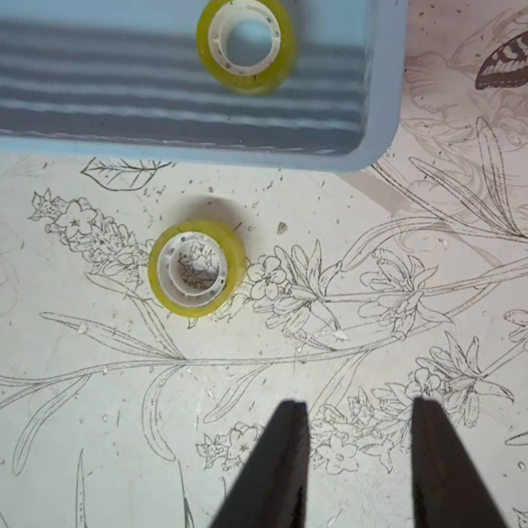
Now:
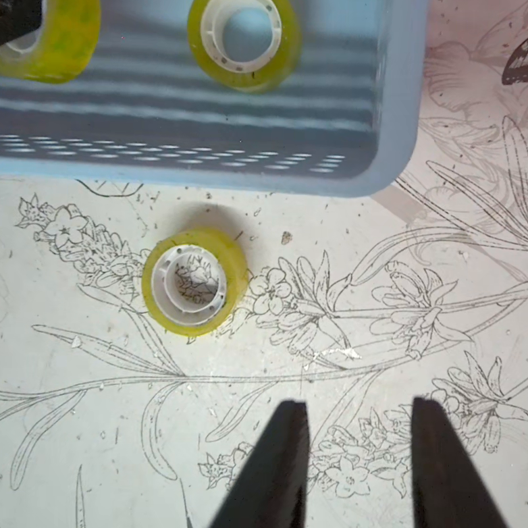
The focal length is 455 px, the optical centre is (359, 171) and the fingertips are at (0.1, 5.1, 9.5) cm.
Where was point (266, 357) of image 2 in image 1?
[262, 340]
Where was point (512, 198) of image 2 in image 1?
[486, 190]
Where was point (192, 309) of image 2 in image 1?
[194, 293]
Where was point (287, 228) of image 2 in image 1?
[282, 219]
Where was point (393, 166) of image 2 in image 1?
[379, 146]
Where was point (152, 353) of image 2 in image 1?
[154, 337]
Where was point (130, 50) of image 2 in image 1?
[143, 57]
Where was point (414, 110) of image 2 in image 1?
[397, 106]
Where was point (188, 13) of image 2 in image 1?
[197, 23]
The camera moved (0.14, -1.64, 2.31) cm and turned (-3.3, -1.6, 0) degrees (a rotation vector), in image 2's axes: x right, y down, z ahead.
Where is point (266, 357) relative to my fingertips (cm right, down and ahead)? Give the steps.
Same point in image 1: (262, 340)
Lens distortion: small
Corrected for the turn = (262, 340) rotated by (3.3, 1.6, 0) degrees = (277, 310)
Parallax in y = 310 − 357 = -47 px
Pixels from centre = 310 − 171 = 139 px
Depth = (focal length × move down − pixels from centre × move ahead) ÷ parallax = (455 × (-1.64) − 139 × 2.31) ÷ (-47) = (-746.2 − 321.09) ÷ (-47) = -1067.29 ÷ (-47) = 22.7 cm
Right of the camera ≈ -4.6 cm
Down from the camera ≈ 8.7 cm
From the fingertips = (right, down, depth) − fingertips = (-4.6, 8.7, 22.7) − (0.1, 5.1, 9.5) = (-4.7, 3.6, 13.2) cm
Between the fingers? no
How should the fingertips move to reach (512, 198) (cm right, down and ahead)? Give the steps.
Same point in image 1: (486, 190)
Lens distortion: small
Corrected for the turn = (486, 190) rotated by (3.3, 1.6, 0) degrees = (500, 164)
Parallax in y = 164 − 198 = -34 px
Pixels from centre = 164 − 171 = -7 px
Depth = (focal length × move down − pixels from centre × move ahead) ÷ parallax = (455 × (-1.64) − (-7) × 2.31) ÷ (-34) = (-746.2 − (-16.17)) ÷ (-34) = -730.03 ÷ (-34) = 21.5 cm
Right of the camera = (x − centre x) × depth ÷ focal length = (512 − 359) × 21.5 ÷ 455 = 7.2 cm
Down from the camera = (y − centre y) × depth ÷ focal length = (198 − 171) × 21.5 ÷ 455 = 1.3 cm
From the fingertips = (right, down, depth) − fingertips = (7.2, 1.3, 21.5) − (0.1, 5.1, 9.5) = (7.1, -3.8, 12.0) cm
Between the fingers? no
